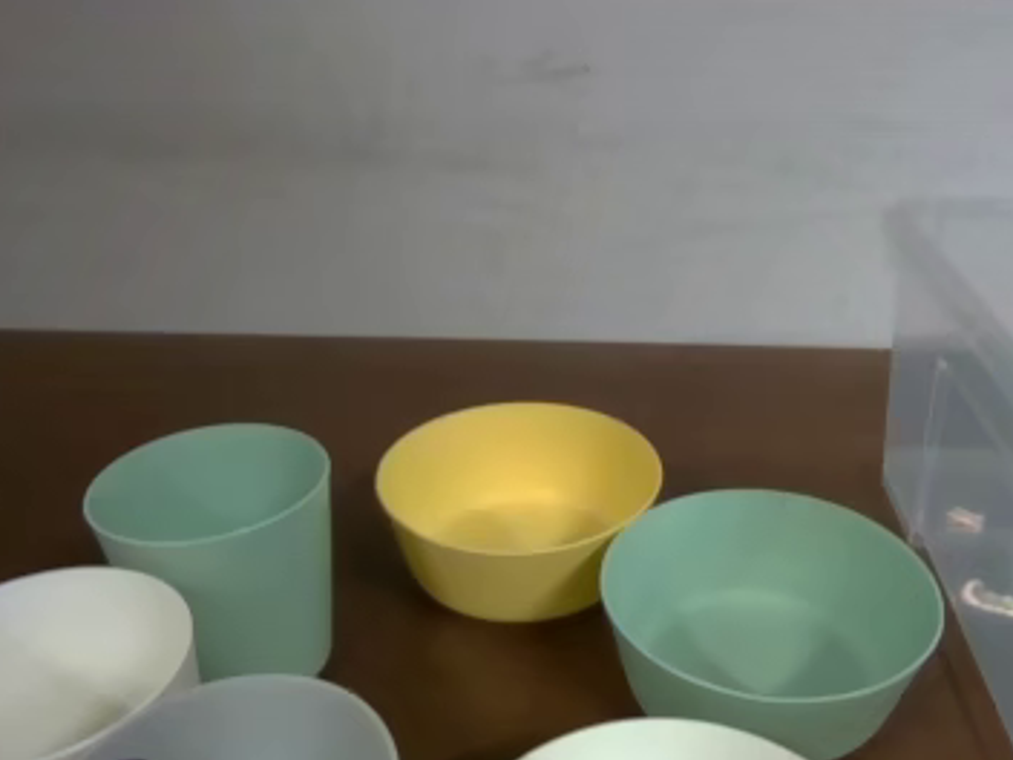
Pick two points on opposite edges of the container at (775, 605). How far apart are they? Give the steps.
Physical span ≈ 11.7 cm
Edge pixels: (602, 570), (924, 660)
Apparent span = √((924 - 602)² + (660 - 570)²) = 334 px
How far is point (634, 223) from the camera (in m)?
0.587
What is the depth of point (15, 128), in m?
0.567
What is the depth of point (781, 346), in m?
0.628
